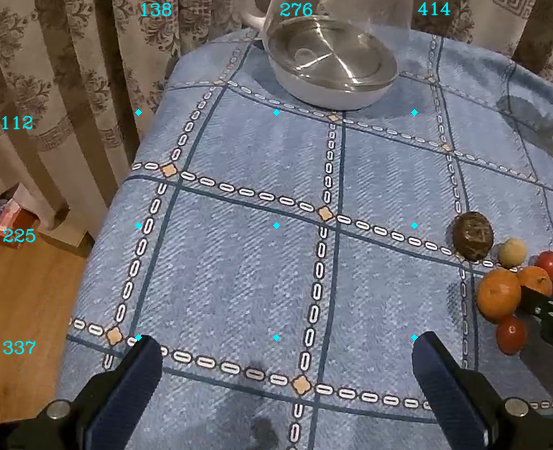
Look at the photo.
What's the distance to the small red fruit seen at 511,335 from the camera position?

21.5 cm

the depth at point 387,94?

37.8 cm

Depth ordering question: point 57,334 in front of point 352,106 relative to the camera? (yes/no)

no

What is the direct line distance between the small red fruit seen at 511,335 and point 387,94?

29.8 cm

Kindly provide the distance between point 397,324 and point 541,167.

32.2 cm

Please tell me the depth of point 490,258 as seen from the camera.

27.2 cm

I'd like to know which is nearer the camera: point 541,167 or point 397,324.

point 397,324

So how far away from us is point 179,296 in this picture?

21.9 cm

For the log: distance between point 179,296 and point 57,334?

91.9 cm

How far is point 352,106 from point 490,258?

20.9 cm

